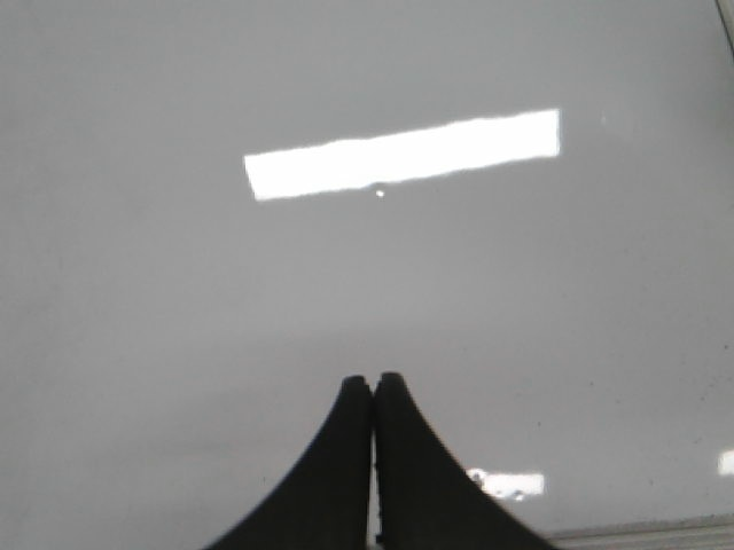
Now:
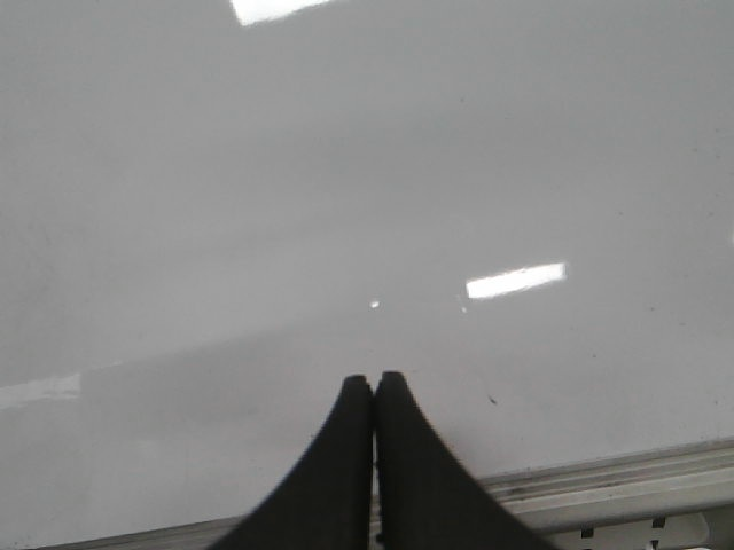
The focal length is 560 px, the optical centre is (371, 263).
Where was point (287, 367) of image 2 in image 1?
[252, 411]
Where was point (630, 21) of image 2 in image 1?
[574, 160]
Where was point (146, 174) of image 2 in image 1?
[164, 226]
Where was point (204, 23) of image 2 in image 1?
[240, 121]
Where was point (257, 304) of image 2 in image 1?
[236, 348]
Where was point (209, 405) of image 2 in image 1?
[169, 441]
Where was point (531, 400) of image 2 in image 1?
[480, 469]
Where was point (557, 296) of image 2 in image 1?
[509, 372]
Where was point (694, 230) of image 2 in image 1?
[628, 328]
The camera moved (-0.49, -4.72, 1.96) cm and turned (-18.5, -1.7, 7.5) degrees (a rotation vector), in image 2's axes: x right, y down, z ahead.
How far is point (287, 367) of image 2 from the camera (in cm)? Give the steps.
In image 1: (252, 411)
Lens distortion: small
Without the rotation = (252, 411) rotated by (18.5, 1.7, -7.5) degrees = (281, 240)
Disparity in y = 240 − 367 = -127 px
Pixels from centre = 240 − 263 = -23 px
Depth = (focal length × move down − pixels from centre × move ahead) ÷ disparity = (560 × (-4.72) − (-23) × 1.96) ÷ (-127) = (-2643.2 − (-45.08)) ÷ (-127) = -2598.12 ÷ (-127) = 20.5 cm
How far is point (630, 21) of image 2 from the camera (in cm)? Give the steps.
In image 1: (574, 160)
Lens distortion: small
Without the rotation = (574, 160) rotated by (18.5, 1.7, -7.5) degrees = (591, -81)
Disparity in y = -81 − 21 = -102 px
Pixels from centre = -81 − 263 = -344 px
Depth = (focal length × move down − pixels from centre × move ahead) ÷ disparity = (560 × (-4.72) − (-344) × 1.96) ÷ (-102) = (-2643.2 − (-674.24)) ÷ (-102) = -1968.96 ÷ (-102) = 19.3 cm
